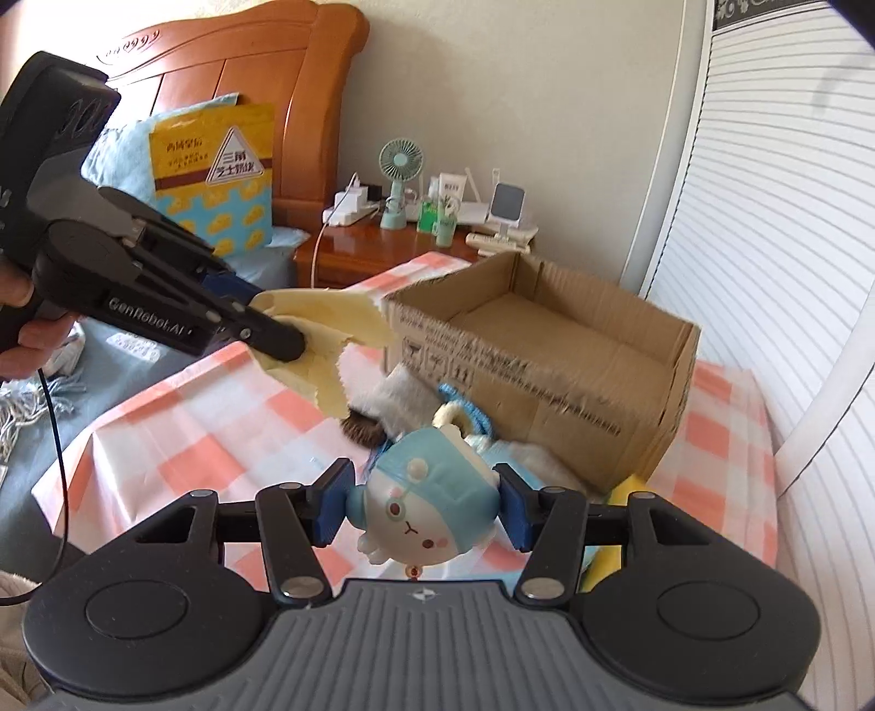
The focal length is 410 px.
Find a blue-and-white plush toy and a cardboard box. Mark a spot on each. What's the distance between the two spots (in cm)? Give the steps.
Blue-and-white plush toy: at (426, 505), depth: about 11.5 cm
Cardboard box: at (578, 368), depth: about 38.8 cm
Offset in the image plane: about 15.9 cm
Depth offset = 38.8 - 11.5 = 27.3 cm
Straight-line distance = sqrt(offset in the image plane^2 + depth offset^2) = sqrt(15.9^2 + 27.3^2) = 31.6 cm
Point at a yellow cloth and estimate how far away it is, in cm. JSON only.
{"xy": [332, 319], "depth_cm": 20.7}
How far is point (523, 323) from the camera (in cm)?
45.5
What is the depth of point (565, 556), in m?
0.070
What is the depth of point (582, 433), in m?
0.264
